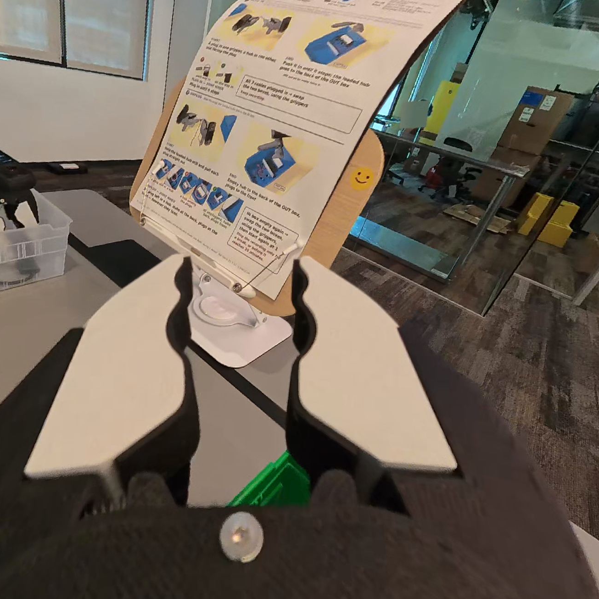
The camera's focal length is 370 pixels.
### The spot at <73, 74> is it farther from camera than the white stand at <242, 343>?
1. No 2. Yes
2

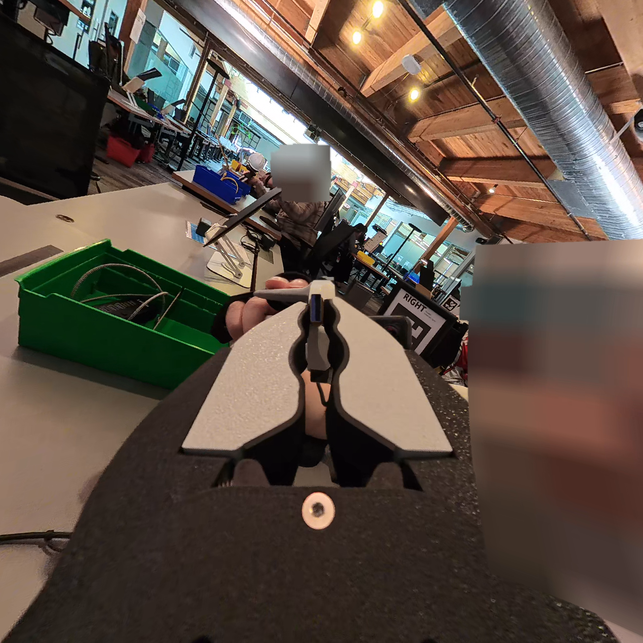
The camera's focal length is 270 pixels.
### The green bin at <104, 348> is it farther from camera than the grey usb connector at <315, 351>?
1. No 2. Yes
2

